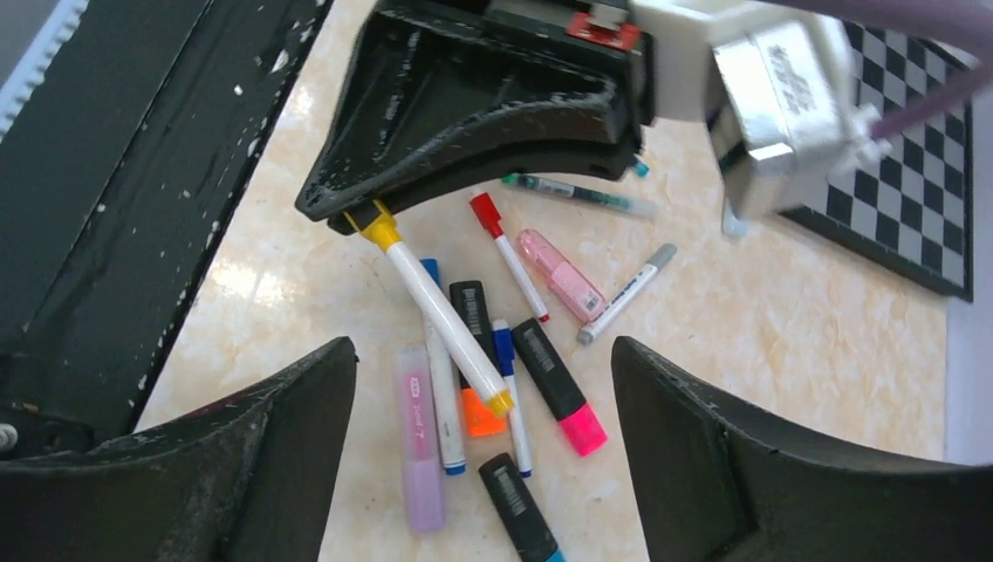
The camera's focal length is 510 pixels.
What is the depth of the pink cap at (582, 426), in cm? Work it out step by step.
True size ~ 3.1 cm
Endpoints: (573, 413), (596, 448)
Apparent size = sqrt((596 - 573)**2 + (448 - 413)**2) = 42 px
Depth = focal length * true size / apparent size = 510 * 3.1 / 42 = 37.6 cm
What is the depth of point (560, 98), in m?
0.150
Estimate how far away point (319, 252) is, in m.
0.334
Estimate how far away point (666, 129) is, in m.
0.462
